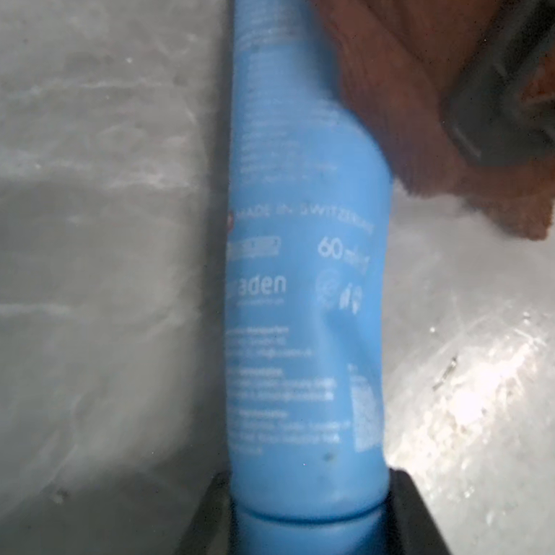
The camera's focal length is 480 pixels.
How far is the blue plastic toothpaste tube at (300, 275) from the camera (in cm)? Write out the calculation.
Physical span ≈ 3.0 cm
Edges: (226, 275), (382, 275)
Apparent span = 382 − 226 = 156 px
Distance from the camera = focal length × physical span / apparent span = 480 × 3.0 / 156 = 9.2 cm
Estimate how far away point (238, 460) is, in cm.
8.4
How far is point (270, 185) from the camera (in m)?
0.09
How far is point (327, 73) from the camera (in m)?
0.10
